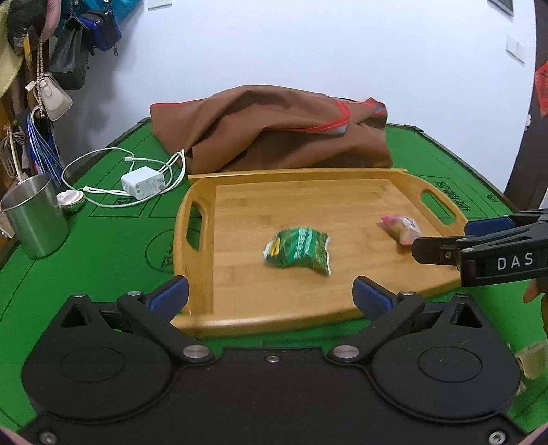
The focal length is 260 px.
the depth at the spot at pixel (332, 113)?
around 40.4 cm

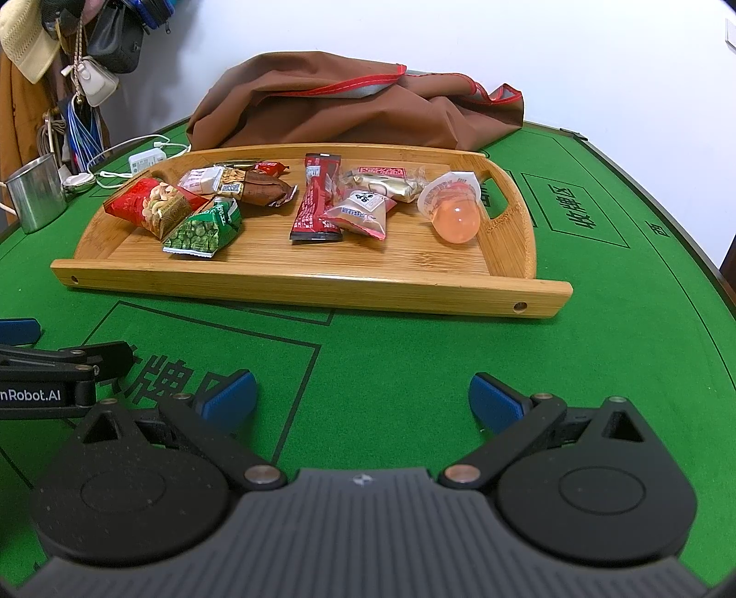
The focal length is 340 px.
the depth at the spot at pixel (387, 350)?
around 17.7 cm

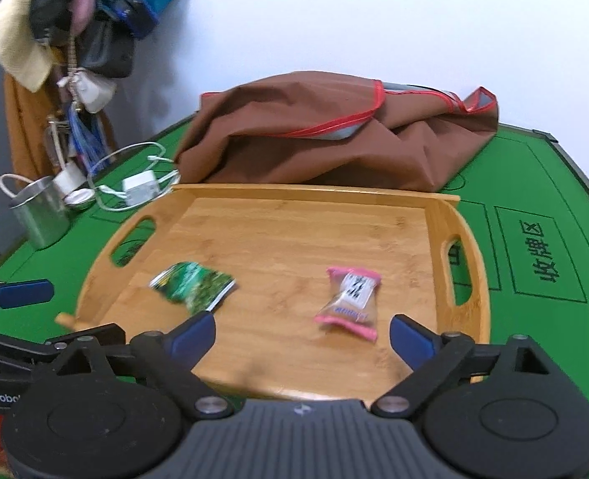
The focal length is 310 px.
the depth at the spot at pixel (305, 215)?
around 35.0 cm

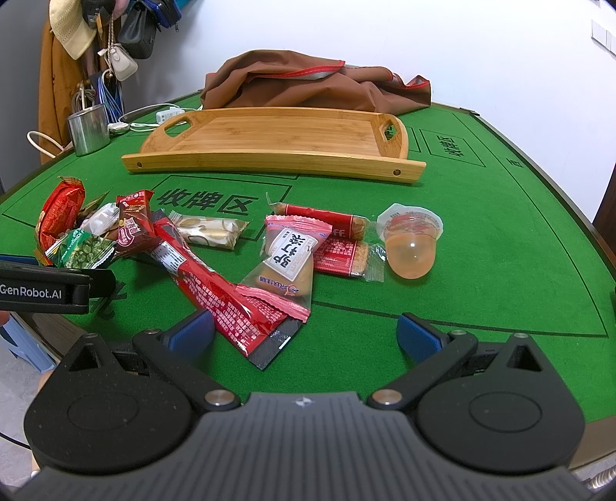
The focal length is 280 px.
the depth at the spot at pixel (260, 373)?
around 13.4 cm

